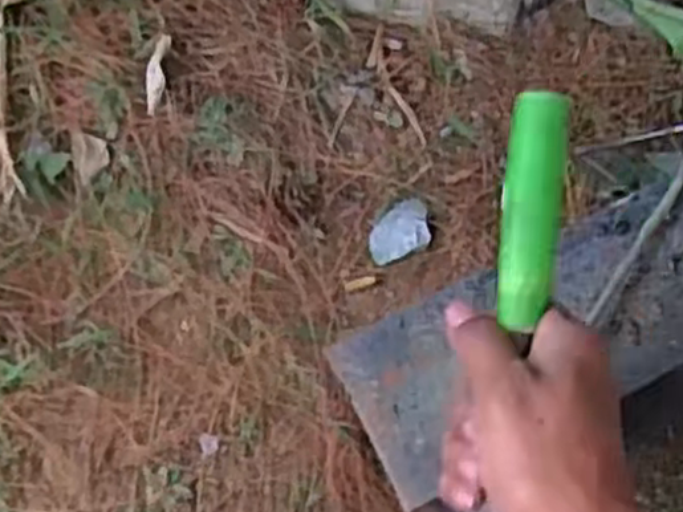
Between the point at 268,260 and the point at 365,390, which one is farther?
the point at 268,260

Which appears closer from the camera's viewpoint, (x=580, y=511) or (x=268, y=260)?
(x=580, y=511)

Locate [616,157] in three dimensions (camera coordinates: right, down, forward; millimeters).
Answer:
(212, -77, 770)

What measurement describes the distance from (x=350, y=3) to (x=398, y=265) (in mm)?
224

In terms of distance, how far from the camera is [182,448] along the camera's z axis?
29.16 inches

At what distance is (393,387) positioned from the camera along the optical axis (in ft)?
1.788

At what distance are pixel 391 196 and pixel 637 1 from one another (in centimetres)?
25.1

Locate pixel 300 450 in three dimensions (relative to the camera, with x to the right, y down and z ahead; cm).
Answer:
(-2.7, 13.6, 73.1)

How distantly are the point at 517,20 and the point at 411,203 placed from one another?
18.4cm

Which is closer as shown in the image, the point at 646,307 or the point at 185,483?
the point at 646,307

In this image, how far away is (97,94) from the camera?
0.820 m

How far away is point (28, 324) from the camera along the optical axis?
77.2 centimetres

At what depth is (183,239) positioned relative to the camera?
788 millimetres

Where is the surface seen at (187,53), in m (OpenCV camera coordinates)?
(-0.118, -0.159, 0.827)

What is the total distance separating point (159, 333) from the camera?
30.47 inches

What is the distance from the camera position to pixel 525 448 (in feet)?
1.308

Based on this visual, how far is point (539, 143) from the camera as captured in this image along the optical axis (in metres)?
0.450

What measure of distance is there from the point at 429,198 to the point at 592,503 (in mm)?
424

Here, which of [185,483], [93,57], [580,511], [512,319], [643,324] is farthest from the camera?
[93,57]

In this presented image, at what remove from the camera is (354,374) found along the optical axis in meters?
0.546

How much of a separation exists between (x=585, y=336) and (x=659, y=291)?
0.134 m

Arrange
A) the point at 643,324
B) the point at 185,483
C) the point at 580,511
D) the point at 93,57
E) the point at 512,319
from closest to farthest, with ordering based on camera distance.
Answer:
1. the point at 580,511
2. the point at 512,319
3. the point at 643,324
4. the point at 185,483
5. the point at 93,57
